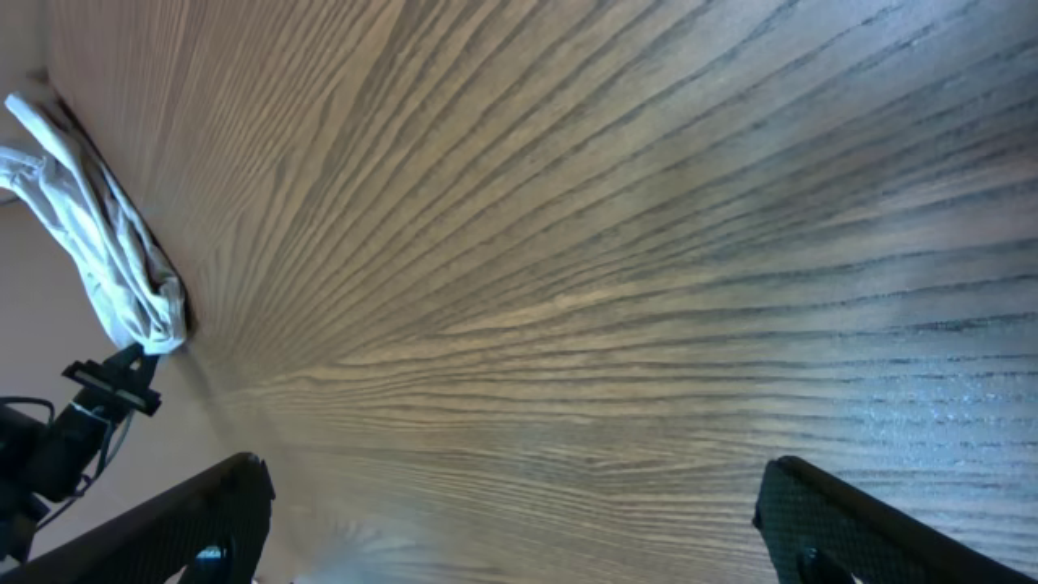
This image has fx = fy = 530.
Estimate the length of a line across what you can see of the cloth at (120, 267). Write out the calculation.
Physical size ≈ 28.5 cm
Opposite edges: (31, 144), (176, 345)
Size in pixels = sqrt((176 - 31)^2 + (345 - 144)^2) = 248 px
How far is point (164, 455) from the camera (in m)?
0.974
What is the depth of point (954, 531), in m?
0.137
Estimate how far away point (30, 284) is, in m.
0.861
